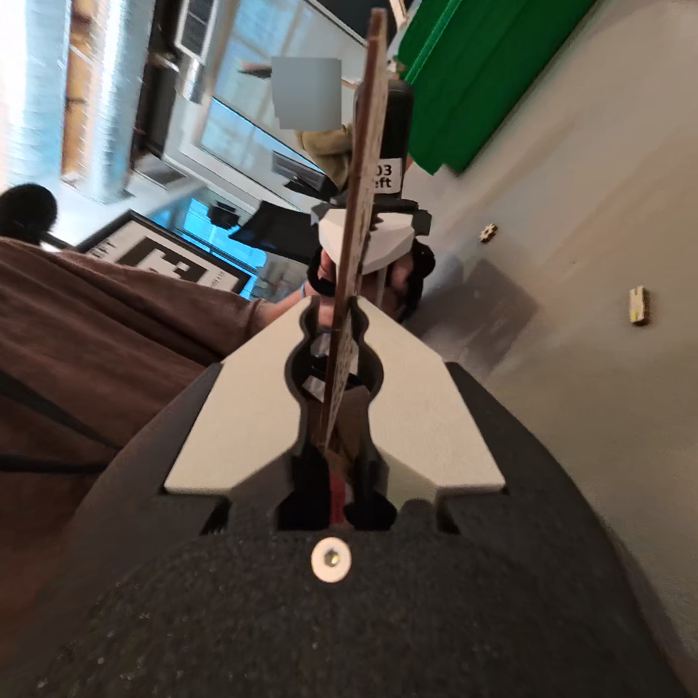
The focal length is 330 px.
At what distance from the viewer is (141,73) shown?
277.5 cm

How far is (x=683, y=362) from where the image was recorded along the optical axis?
0.111 metres

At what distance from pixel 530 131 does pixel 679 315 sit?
0.240 m

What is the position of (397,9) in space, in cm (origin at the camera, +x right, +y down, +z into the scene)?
(25.8, -185.2, 169.7)

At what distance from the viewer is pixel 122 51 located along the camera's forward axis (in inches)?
97.60

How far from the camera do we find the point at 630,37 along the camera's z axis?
0.216m

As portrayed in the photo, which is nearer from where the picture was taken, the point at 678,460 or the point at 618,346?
the point at 678,460

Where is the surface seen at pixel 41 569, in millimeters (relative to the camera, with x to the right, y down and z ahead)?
(-192, 136, 205)

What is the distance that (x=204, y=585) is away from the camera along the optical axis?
0.158 ft

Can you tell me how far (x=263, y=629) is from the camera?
4.5 cm

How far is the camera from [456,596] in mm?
48

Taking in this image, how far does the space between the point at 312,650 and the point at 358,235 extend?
5.02 inches

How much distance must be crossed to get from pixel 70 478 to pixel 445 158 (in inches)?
18.15

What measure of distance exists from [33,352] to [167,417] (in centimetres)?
30.9

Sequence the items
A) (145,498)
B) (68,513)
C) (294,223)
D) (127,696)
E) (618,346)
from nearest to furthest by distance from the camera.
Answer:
1. (127,696)
2. (145,498)
3. (618,346)
4. (68,513)
5. (294,223)

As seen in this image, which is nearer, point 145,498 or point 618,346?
point 145,498

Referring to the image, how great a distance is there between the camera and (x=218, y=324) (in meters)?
0.416

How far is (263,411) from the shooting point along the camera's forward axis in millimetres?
80

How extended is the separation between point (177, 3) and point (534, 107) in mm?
5023

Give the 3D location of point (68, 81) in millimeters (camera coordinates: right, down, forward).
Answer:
(-2541, -2427, 2744)

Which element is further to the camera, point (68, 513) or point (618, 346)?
point (68, 513)

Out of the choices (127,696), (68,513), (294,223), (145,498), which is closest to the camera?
(127,696)

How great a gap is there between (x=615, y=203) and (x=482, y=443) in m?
0.166
